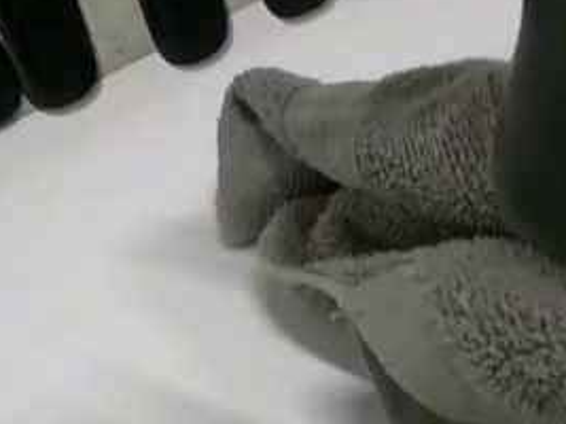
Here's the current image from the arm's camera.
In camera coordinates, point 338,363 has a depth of 28 centimeters.
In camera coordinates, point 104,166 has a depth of 56 centimeters.
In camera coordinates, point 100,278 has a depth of 40 centimeters.
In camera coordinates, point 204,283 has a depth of 36 centimeters.
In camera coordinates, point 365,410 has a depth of 26 centimeters.
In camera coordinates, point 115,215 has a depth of 47 centimeters.
